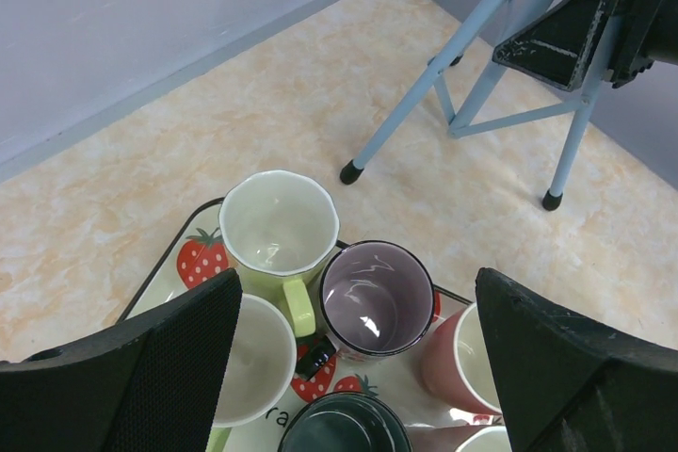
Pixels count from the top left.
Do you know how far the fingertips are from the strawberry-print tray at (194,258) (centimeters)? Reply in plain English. 27.2 cm away.
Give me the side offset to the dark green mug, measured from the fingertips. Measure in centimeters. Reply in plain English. That's 0.9 cm to the left.
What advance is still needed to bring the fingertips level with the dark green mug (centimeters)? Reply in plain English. Roughly 1.0 cm ahead of the tips.
